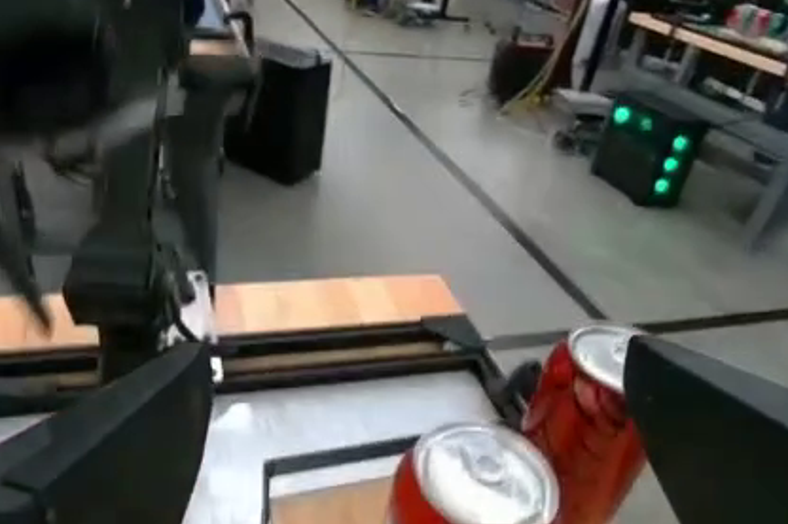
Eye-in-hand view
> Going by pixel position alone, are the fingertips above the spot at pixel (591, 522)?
yes
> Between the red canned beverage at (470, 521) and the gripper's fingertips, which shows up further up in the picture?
the gripper's fingertips
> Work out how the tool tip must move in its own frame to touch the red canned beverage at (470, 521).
right: 0.030 m, then down: 0.103 m, then forward: 0.077 m
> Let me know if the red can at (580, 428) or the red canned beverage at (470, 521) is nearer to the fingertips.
the red canned beverage
